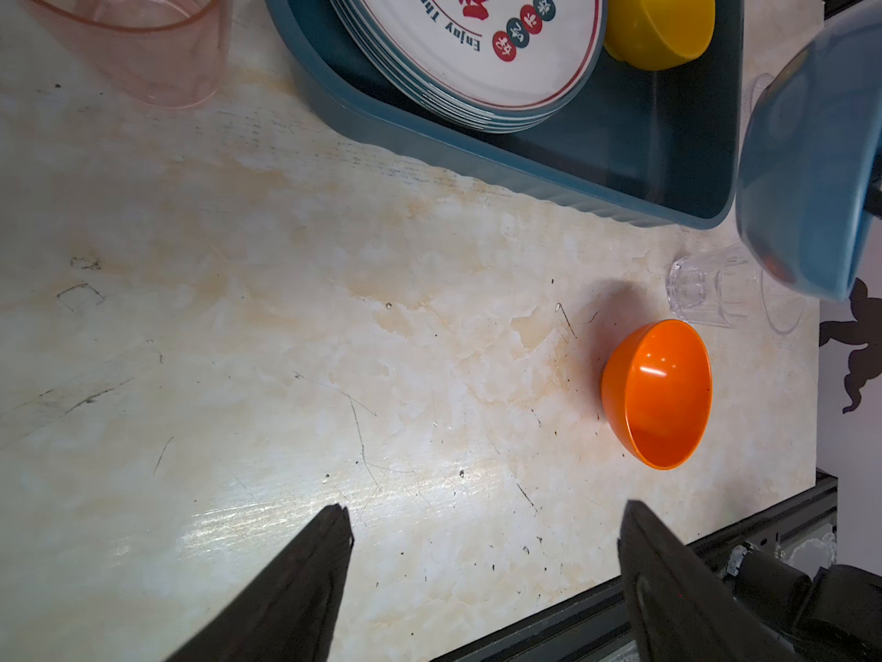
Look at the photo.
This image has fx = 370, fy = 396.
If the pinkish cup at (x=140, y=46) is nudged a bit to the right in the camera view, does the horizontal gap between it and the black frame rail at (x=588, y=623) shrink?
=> Yes.
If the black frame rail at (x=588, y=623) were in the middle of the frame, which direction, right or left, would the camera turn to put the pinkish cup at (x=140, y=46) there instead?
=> Left.
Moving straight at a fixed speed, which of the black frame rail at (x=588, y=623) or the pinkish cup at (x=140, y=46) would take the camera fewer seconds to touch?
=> The pinkish cup.
